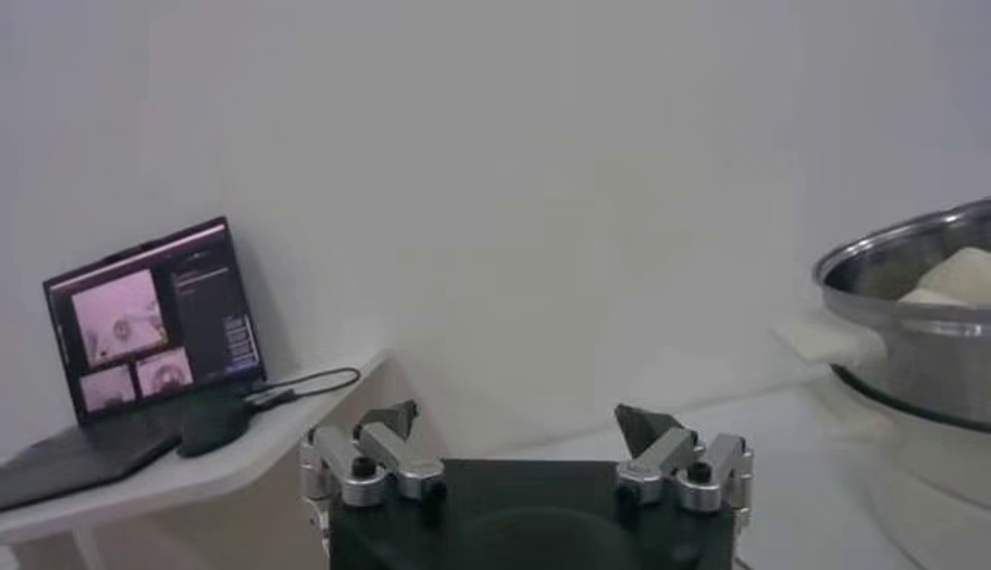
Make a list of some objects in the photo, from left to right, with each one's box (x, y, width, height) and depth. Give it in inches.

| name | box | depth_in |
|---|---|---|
| black laptop | [0, 218, 265, 292] | 30.9 |
| black computer mouse | [177, 395, 77, 62] | 21.0 |
| black cable | [246, 367, 116, 47] | 24.1 |

